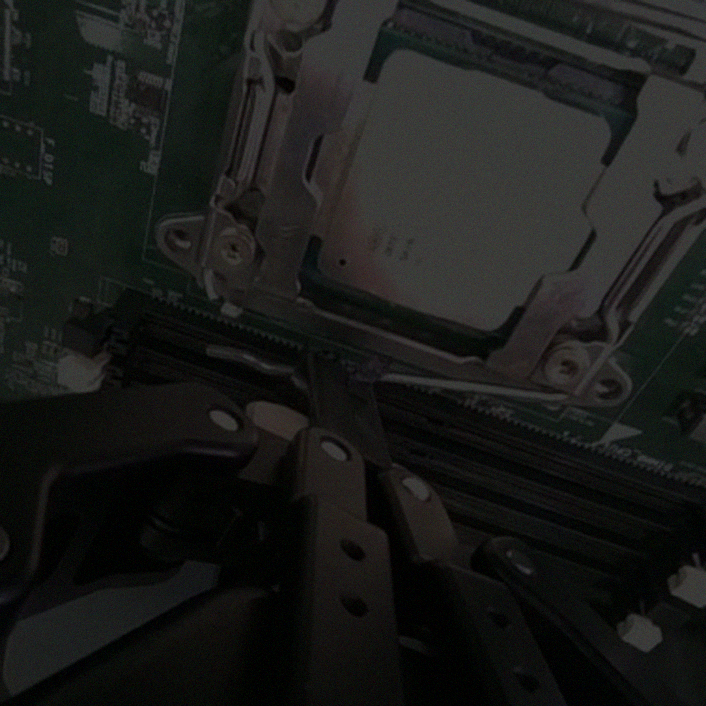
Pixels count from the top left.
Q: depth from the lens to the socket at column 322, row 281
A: I'd estimate 14.7 cm.
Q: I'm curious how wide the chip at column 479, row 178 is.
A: Close to 4.3 cm.
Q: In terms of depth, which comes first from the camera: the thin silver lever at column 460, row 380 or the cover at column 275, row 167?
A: I'd say the cover.
